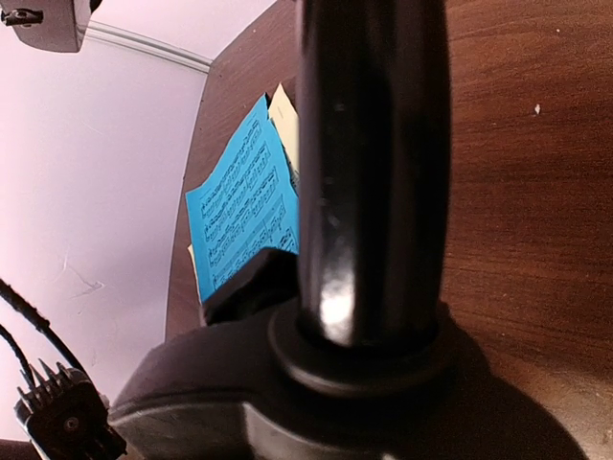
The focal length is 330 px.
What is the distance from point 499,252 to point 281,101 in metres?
0.262

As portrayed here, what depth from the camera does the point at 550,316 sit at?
12.0 cm

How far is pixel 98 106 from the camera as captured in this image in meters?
0.526

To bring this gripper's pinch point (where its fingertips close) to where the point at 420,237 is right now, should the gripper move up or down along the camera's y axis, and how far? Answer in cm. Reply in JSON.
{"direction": "up", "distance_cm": 5.3}

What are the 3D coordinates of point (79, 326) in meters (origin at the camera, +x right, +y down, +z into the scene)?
(-0.461, 0.196, 0.512)

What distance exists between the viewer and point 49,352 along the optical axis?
473 mm

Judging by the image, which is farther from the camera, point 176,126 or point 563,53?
point 176,126

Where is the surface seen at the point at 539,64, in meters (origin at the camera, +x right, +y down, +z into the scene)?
(0.126, -0.090, 0.133)

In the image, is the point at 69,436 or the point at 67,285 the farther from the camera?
the point at 67,285

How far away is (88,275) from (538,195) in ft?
2.248

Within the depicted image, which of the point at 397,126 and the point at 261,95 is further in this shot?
the point at 261,95

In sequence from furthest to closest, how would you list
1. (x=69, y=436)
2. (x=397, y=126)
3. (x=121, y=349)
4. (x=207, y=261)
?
(x=121, y=349) → (x=207, y=261) → (x=69, y=436) → (x=397, y=126)

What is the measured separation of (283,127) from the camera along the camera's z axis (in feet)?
1.040

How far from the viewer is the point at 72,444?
3.29 inches

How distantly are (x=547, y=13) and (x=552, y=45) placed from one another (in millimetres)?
24

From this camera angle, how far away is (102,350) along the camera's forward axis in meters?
0.540

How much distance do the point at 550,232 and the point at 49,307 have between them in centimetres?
73.0

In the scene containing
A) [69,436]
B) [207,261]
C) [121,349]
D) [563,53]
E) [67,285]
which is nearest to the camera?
[69,436]

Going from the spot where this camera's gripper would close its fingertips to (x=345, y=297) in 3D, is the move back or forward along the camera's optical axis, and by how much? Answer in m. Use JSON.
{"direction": "back", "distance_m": 0.042}

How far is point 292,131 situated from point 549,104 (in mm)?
225

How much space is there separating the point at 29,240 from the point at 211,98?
445 mm

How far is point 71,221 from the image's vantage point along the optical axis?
19.93 inches

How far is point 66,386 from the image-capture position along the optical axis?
86 mm

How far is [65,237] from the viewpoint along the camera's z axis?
1.639 ft

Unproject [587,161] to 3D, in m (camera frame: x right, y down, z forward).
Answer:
(0.131, -0.031, 0.113)

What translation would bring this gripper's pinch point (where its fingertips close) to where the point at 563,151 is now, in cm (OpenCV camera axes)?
(12.3, -9.2, 3.1)

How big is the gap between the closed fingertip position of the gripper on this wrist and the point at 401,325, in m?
0.058
